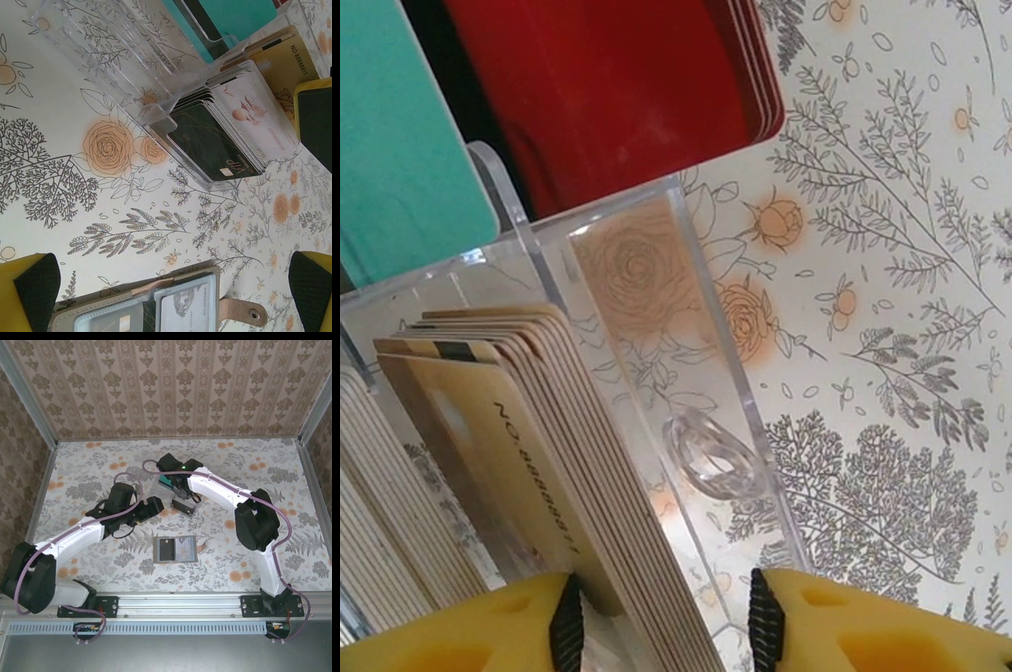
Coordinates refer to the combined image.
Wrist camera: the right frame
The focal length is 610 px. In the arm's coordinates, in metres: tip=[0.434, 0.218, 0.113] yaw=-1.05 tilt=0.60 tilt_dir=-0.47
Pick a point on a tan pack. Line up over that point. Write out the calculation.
Tan pack: at (523, 446)
Where the gripper would land: (665, 596)
Gap right in the picture ≈ -0.020 m
Gap up in the picture ≈ 0.027 m
Picture right, in the arm's axes = (cos(yaw), sin(yaw)) = (cos(-1.05), sin(-1.05)) = (0.498, -0.867)
Picture up, in the arm's axes = (-sin(yaw), cos(yaw)) = (0.867, 0.498)
Move = gap right · picture right + gap up · picture up = -0.020 · (0.498, -0.867) + 0.027 · (0.867, 0.498) = (0.013, 0.031) m
Target = tip + move = (0.434, 0.218) + (0.013, 0.031) = (0.447, 0.249) m
Length of the move = √(0.013² + 0.031²) = 0.034 m
Lined up before the move (within 0.02 m)? 0.034 ≥ 0.02, so no
